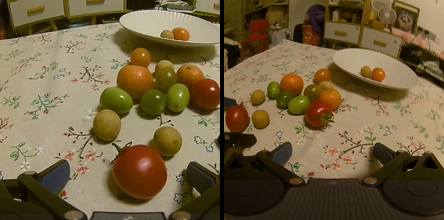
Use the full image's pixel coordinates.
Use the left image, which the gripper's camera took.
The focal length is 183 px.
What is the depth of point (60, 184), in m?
0.117
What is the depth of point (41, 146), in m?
0.161
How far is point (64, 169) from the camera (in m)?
0.124
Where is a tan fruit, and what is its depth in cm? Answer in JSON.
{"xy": [167, 141], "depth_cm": 14.7}
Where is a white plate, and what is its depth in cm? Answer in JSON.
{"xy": [207, 37], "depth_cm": 31.4}
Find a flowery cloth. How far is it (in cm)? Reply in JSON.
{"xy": [23, 100], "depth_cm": 20.7}
